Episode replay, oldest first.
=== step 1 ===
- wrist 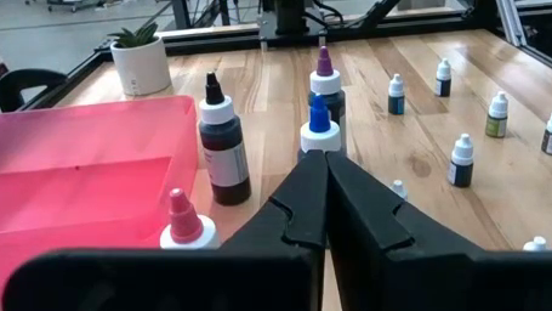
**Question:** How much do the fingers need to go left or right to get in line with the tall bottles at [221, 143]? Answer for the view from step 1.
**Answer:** To line the gripper up with the tall bottles at [221, 143], it needs to move 71mm to the left.

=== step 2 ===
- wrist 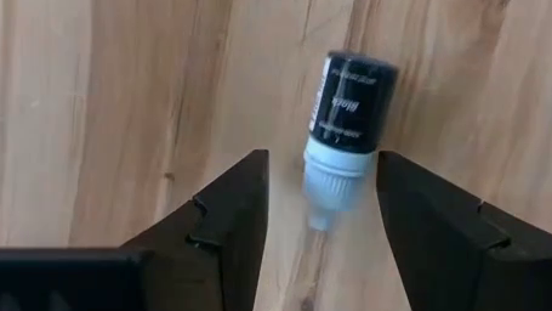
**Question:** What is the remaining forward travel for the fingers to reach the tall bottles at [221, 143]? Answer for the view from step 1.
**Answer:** In the gripper's forward direction, the gap from the tips to the tall bottles at [221, 143] measures 197mm.

